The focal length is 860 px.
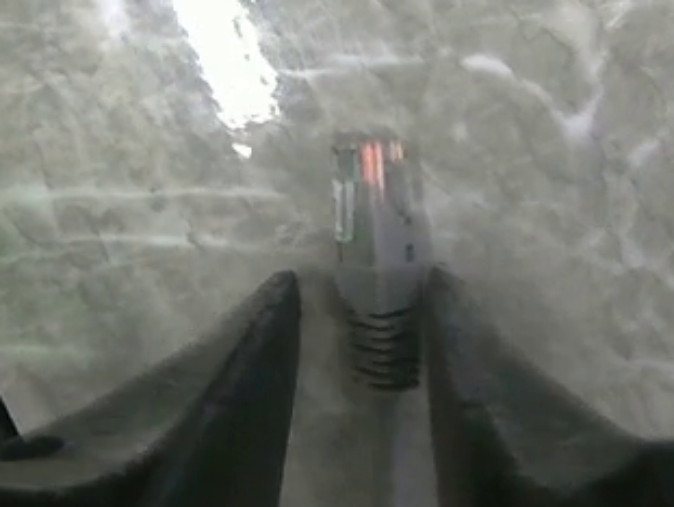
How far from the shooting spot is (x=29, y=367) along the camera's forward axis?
165 millimetres

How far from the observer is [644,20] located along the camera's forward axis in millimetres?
138

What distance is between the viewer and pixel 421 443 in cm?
15.8

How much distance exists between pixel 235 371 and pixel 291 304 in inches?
1.45

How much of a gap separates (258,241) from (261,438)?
0.052 meters

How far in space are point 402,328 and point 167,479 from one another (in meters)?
0.083

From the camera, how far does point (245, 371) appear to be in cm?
10.0

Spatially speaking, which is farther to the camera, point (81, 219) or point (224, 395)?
point (81, 219)

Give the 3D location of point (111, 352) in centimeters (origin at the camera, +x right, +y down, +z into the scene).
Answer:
(-4.1, 1.8, 16.2)

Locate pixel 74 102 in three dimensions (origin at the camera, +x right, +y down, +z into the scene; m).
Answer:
(-0.047, -0.027, 0.153)

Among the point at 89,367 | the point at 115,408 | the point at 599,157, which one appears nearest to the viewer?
the point at 115,408

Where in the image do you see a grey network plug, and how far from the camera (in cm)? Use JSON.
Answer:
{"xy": [378, 226], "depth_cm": 14.4}

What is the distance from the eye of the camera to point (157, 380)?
0.323 ft

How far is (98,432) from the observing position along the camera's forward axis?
8.2 centimetres

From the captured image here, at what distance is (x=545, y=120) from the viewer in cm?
14.3

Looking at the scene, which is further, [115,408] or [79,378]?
[79,378]

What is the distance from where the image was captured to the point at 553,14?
13.9cm
